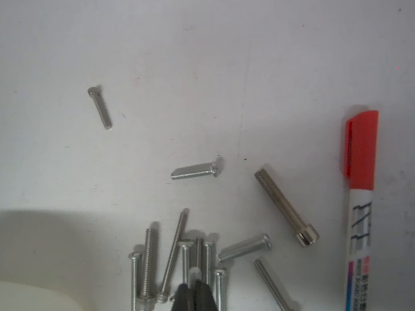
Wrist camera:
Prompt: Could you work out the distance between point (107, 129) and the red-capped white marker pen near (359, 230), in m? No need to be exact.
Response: 0.18

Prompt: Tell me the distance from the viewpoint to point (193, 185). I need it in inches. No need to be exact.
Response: 6

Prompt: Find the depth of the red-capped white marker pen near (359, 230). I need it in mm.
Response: 128

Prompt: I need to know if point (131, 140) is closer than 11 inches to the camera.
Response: Yes.

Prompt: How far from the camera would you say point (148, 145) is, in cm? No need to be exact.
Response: 17

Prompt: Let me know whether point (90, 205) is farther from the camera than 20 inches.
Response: No.

